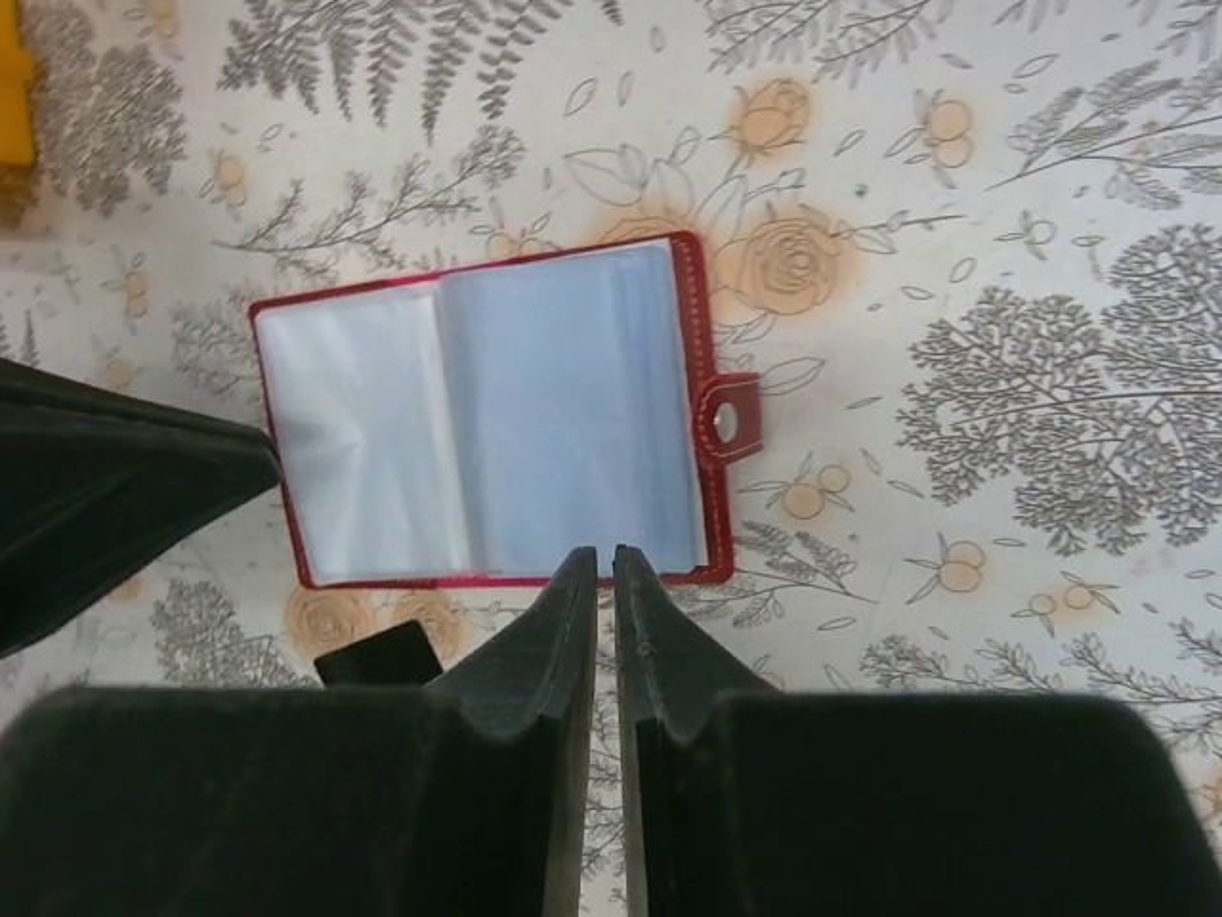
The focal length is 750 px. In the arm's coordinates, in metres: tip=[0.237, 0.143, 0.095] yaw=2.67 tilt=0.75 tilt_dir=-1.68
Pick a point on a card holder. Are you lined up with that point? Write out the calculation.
Card holder: at (478, 421)
Spot straight below the gripper: (687, 491)
Error right in the image ≈ -0.068 m
Error up in the image ≈ 0.018 m
Image right, in the arm's axes = (cos(yaw), sin(yaw)) = (cos(2.67), sin(2.67)) = (-0.891, 0.454)
Image up, in the arm's axes = (-sin(yaw), cos(yaw)) = (-0.454, -0.891)
Move = error right * image right + error up * image up = -0.068 * (-0.891, 0.454) + 0.018 * (-0.454, -0.891) = (0.052, -0.047) m
Goal = tip + move = (0.237, 0.143) + (0.052, -0.047) = (0.289, 0.096) m
Length of the move = sqrt(0.052^2 + (-0.047)^2) = 0.070 m
Lined up (within 0.02 m)? 0.070 >= 0.02, so no
